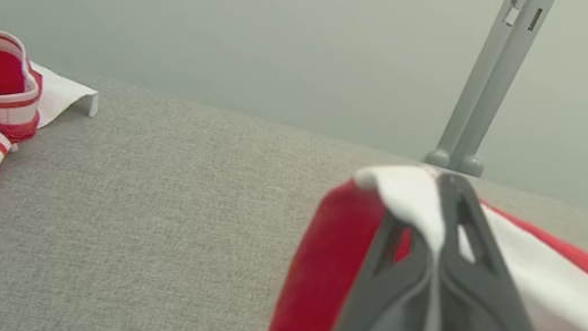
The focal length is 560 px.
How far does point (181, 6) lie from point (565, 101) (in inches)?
21.66

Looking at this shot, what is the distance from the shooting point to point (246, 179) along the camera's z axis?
1.311 ft

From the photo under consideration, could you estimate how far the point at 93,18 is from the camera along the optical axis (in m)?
0.738

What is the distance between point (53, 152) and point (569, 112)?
0.694 meters

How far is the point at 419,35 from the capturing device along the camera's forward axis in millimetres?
730

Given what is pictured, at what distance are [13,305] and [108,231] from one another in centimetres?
6.3

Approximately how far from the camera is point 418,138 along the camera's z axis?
0.810m

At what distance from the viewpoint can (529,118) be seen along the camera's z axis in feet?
2.588

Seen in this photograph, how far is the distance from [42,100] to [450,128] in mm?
561

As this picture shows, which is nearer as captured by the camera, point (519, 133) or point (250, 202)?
point (250, 202)

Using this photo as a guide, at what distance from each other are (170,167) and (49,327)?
0.471 feet

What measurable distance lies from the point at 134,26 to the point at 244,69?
0.140 m

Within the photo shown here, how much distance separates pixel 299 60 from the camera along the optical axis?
0.755 metres

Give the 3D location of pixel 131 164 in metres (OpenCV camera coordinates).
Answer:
(-0.101, -0.001, 0.383)

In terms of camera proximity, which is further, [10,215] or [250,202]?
[250,202]

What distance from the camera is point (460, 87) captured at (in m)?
0.766

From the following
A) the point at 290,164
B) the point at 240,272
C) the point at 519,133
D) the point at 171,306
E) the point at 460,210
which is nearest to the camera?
the point at 460,210

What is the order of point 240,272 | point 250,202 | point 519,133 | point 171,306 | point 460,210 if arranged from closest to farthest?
1. point 460,210
2. point 171,306
3. point 240,272
4. point 250,202
5. point 519,133

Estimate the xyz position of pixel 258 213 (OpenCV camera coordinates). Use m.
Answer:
(-0.022, 0.031, 0.370)

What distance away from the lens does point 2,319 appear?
0.268m

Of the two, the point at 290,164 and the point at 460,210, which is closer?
the point at 460,210

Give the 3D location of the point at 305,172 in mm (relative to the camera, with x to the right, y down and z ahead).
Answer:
(10, 5, 430)

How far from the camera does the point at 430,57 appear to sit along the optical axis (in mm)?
745
